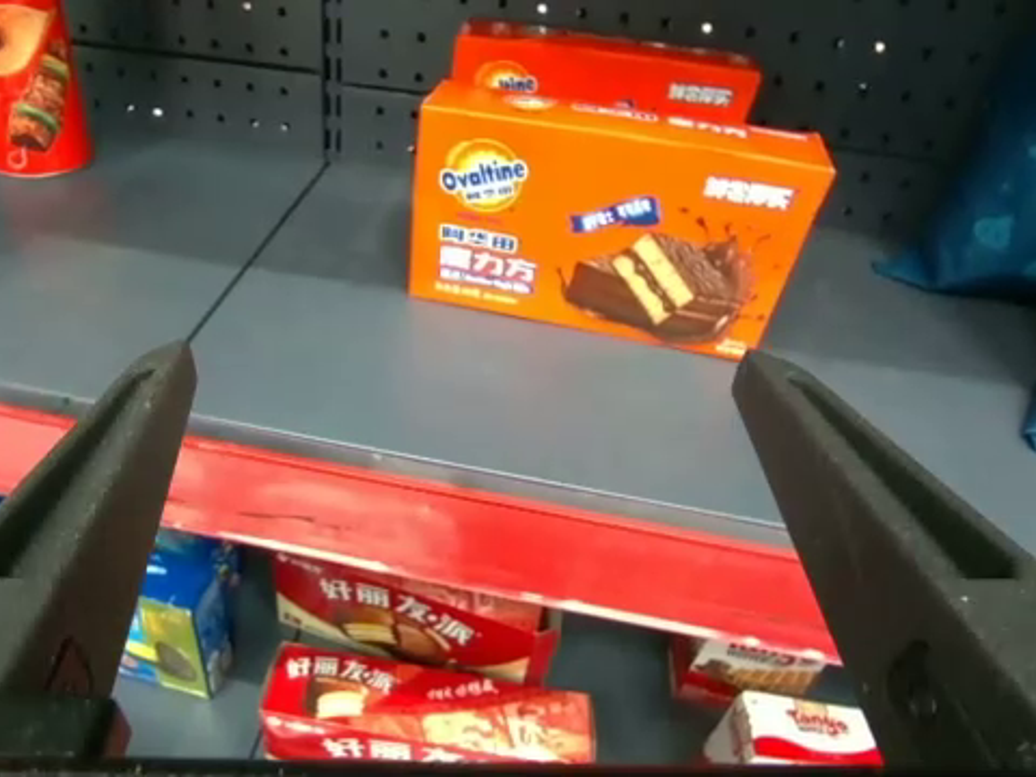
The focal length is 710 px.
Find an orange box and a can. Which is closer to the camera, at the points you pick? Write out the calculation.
Orange box: pixel (611, 219), depth ≈ 32.0 cm
Can: pixel (7, 35), depth ≈ 40.7 cm
Depths: 32.0 < 40.7
Closer to the camera: orange box
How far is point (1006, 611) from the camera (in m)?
0.071
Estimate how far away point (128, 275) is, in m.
0.369
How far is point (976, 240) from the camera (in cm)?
38.8
